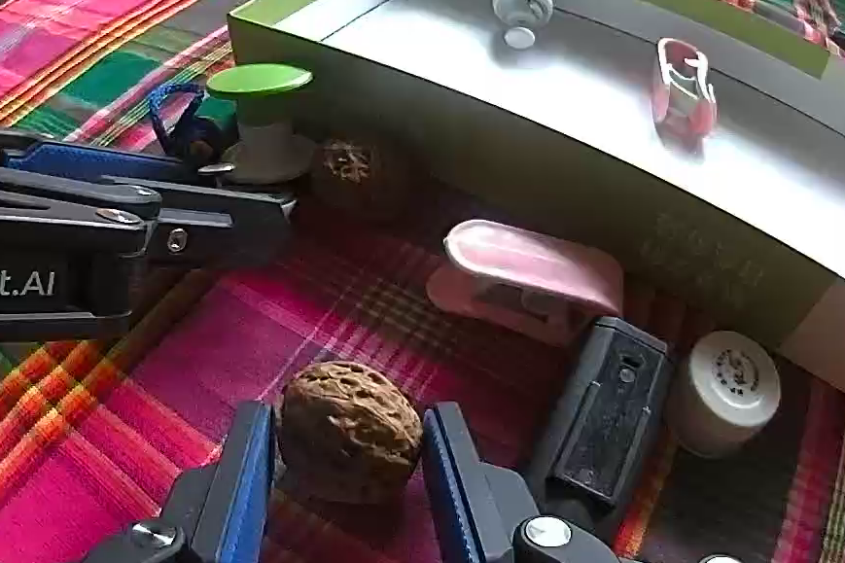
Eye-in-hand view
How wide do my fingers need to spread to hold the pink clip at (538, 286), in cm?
2.5 centimeters
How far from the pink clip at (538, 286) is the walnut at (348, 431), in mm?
55 millimeters
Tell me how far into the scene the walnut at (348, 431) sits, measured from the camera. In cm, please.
11.0 centimeters
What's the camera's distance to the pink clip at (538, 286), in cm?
13.1 centimeters
